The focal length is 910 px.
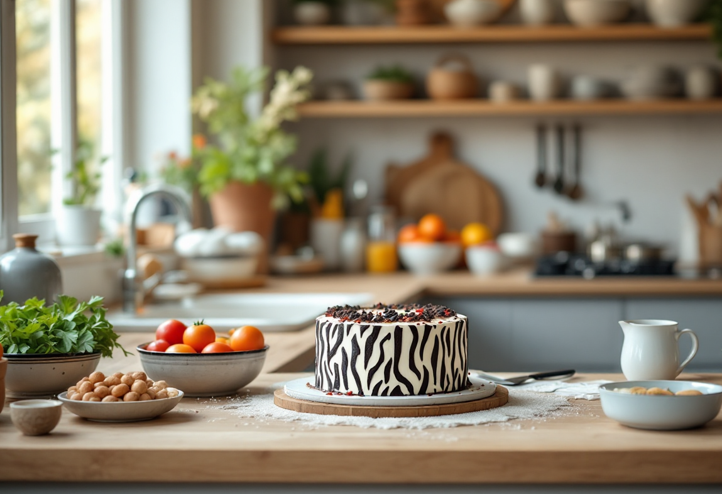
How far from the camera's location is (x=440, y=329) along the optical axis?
4.18 feet

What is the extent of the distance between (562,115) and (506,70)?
32 centimetres

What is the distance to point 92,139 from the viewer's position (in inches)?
123

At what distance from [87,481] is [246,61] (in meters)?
2.78

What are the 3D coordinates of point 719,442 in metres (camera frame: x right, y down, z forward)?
(0.43, 0.23, 1.08)

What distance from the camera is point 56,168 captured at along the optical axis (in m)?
2.73

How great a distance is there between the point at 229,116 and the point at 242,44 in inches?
17.3

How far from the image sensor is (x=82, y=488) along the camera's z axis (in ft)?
3.64

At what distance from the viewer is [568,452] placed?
1055 millimetres

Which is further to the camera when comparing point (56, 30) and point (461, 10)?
point (461, 10)

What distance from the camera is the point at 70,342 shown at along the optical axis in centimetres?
138

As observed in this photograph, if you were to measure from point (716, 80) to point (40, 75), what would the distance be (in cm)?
265

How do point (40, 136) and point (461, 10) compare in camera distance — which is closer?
point (40, 136)

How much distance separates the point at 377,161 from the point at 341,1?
0.72 meters

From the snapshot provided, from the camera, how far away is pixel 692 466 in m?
1.05

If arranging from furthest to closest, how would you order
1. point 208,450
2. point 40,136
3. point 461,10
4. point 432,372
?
1. point 461,10
2. point 40,136
3. point 432,372
4. point 208,450

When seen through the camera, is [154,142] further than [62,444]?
Yes

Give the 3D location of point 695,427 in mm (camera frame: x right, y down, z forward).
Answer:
(426, 230, 1153)

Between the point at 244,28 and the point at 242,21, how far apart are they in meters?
0.03

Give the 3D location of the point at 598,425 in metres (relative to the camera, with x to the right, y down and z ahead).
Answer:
(0.31, 0.23, 1.18)

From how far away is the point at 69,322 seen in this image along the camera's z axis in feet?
4.60

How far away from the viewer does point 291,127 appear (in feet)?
13.6

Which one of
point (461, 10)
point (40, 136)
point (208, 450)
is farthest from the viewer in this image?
point (461, 10)
